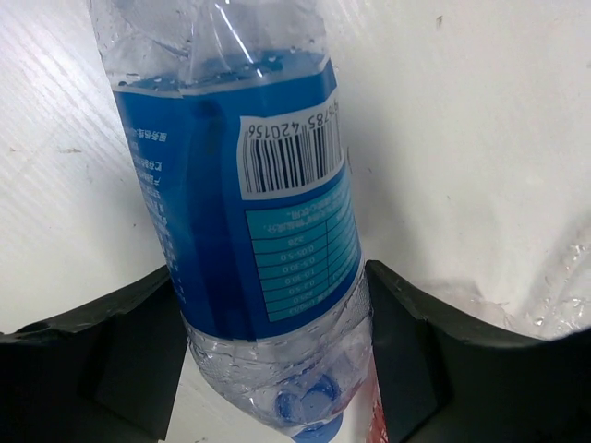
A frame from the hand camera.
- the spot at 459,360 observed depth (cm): 6.9
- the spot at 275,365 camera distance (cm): 11.2
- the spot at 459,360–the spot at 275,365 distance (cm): 6.0
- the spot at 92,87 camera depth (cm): 12.3
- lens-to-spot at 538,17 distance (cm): 12.8
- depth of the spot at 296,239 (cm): 9.3
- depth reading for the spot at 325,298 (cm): 10.7
